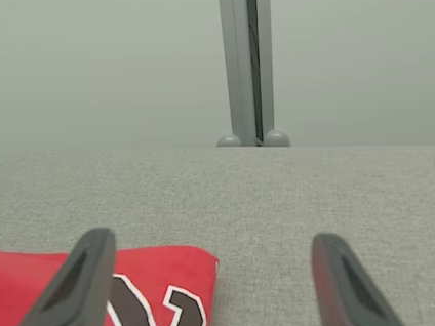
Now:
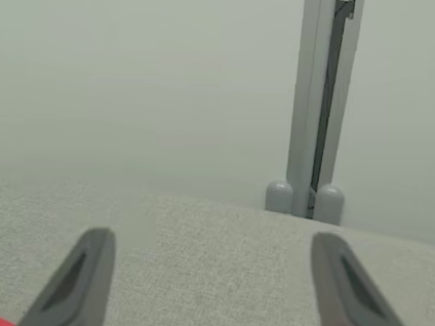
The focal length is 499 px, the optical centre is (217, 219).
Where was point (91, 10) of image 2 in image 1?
[21, 6]
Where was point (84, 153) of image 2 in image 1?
[40, 146]
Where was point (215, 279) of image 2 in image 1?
[170, 193]
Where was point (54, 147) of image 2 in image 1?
[11, 146]
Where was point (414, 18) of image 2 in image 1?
out of view
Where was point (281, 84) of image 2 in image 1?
[210, 42]
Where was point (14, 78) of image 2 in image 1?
out of view
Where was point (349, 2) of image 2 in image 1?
out of view
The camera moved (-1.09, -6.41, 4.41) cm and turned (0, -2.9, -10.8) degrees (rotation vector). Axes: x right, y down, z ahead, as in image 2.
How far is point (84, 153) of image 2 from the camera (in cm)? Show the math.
Match in image 1: (40, 146)
Lens distortion: small
Corrected for the turn = (40, 146) rotated by (0, 2.9, 10.8) degrees = (84, 118)
Shift in y = 118 - 153 = -35 px
Pixels from centre = 118 - 219 = -101 px
Depth = (focal length · move down - pixels from centre · move ahead) / shift = (499 · (-6.41) - (-101) · 4.41) / (-35) = (-3198.59 - (-445.41)) / (-35) = -2753.18 / (-35) = 78.7 cm
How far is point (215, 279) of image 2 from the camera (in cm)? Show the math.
Match in image 1: (170, 193)
Lens distortion: small
Corrected for the turn = (170, 193) rotated by (0, 2.9, 10.8) degrees = (201, 187)
Shift in y = 187 - 279 = -92 px
Pixels from centre = 187 - 219 = -32 px
Depth = (focal length · move down - pixels from centre · move ahead) / shift = (499 · (-6.41) - (-32) · 4.41) / (-92) = (-3198.59 - (-141.12)) / (-92) = -3057.47 / (-92) = 33.2 cm
